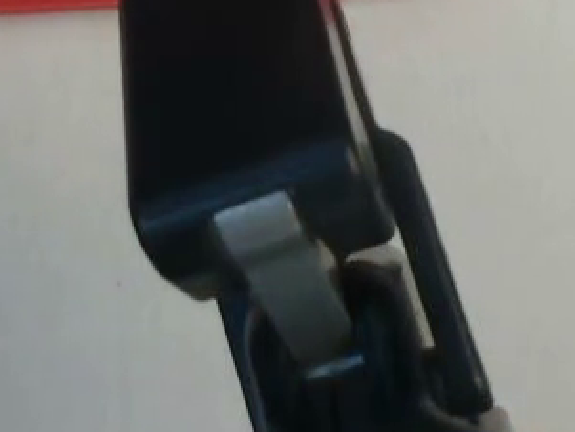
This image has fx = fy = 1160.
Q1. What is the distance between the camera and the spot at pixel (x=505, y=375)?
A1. Approx. 696 millimetres

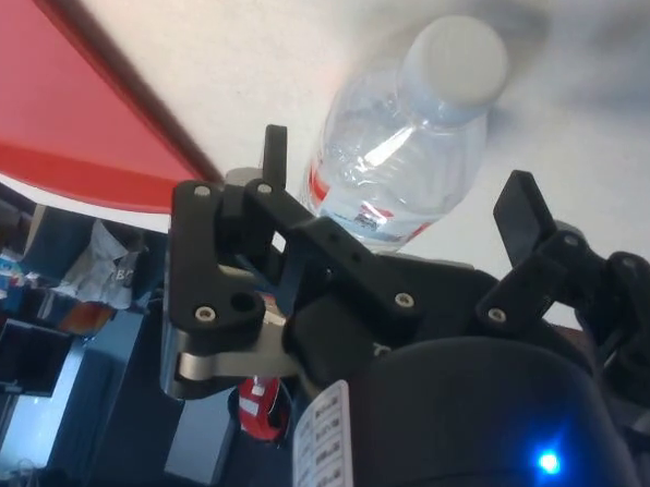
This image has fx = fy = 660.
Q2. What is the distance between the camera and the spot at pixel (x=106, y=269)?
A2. Approx. 2108 millimetres

